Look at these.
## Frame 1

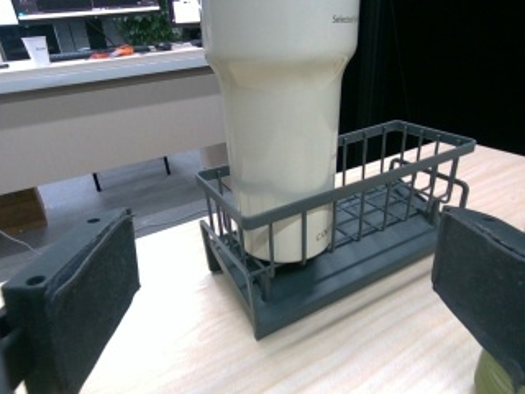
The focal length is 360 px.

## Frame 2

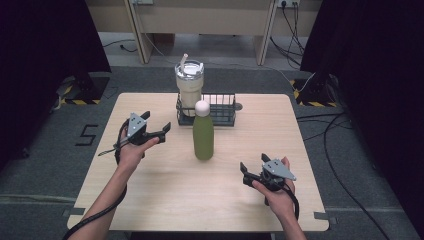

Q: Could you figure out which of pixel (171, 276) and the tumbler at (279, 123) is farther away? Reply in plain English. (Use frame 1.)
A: Pixel (171, 276) is more distant.
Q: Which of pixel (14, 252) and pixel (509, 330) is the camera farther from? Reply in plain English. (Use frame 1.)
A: Pixel (14, 252) is further away.
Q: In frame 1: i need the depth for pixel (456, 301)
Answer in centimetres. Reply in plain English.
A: Somewhere near 8.7 cm.
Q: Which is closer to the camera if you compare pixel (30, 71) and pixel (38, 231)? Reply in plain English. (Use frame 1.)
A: The closer one is pixel (30, 71).
